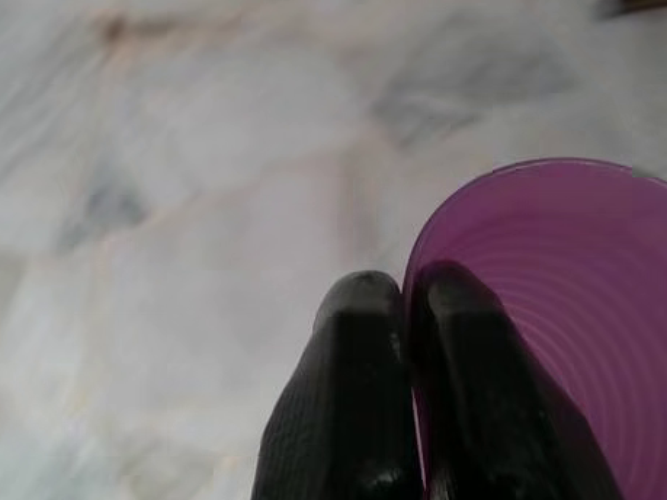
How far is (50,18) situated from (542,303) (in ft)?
2.867

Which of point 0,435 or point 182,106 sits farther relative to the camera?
point 182,106

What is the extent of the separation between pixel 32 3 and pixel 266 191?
0.425 meters

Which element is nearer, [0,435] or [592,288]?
[592,288]

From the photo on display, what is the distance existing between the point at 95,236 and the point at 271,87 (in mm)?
294

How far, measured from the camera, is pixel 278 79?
78.7 centimetres

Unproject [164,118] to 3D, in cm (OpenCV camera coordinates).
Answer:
(-22.1, -17.2, 78.4)

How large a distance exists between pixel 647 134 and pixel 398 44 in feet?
1.147

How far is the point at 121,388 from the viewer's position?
66.7cm

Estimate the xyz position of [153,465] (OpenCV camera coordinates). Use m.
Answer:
(-0.193, 0.231, 0.641)

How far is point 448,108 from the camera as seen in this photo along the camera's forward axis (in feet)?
2.528

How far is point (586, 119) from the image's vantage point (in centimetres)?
76.4

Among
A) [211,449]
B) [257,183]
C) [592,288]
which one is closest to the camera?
[592,288]

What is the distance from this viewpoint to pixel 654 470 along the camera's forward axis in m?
0.110

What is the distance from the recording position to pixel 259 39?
0.797 metres

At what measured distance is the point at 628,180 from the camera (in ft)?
0.392

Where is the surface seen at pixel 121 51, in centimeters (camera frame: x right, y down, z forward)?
(-28.4, -26.6, 80.2)

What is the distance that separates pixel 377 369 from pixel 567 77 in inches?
31.86

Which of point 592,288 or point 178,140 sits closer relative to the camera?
point 592,288

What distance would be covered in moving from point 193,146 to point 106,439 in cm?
36.8

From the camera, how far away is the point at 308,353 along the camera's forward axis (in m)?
0.073

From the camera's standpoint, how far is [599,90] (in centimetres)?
77.0

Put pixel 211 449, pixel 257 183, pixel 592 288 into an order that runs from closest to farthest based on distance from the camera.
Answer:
pixel 592 288 → pixel 211 449 → pixel 257 183
